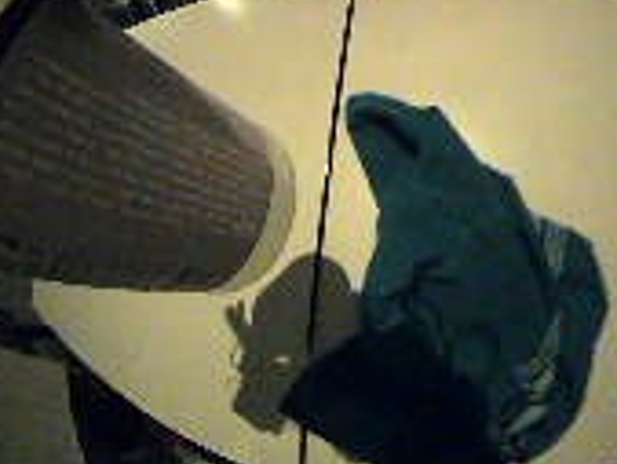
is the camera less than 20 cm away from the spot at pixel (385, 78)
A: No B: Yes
A

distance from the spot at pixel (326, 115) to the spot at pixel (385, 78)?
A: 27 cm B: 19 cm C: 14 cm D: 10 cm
D

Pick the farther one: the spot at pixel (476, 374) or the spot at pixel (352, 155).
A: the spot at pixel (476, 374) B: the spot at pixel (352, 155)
B

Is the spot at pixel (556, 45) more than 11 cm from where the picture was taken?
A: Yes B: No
A

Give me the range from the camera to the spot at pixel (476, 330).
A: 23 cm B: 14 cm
A

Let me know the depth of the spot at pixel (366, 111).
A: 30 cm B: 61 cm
A

